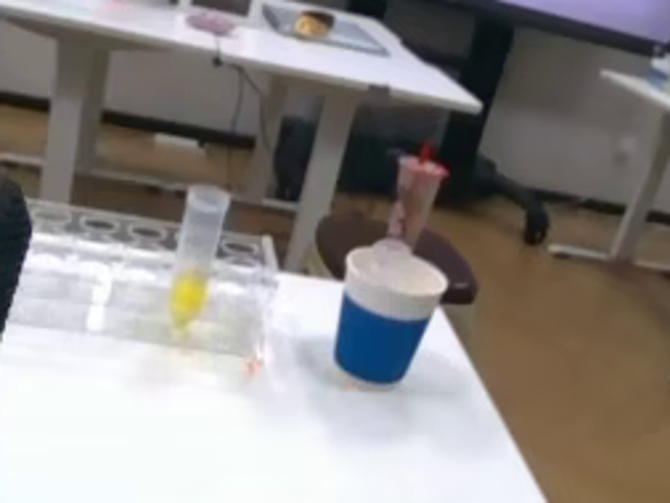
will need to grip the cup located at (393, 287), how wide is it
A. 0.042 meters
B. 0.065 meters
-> B.
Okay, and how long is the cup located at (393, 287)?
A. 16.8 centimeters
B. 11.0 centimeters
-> B.
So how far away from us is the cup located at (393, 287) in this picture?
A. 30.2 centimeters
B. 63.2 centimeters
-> B.
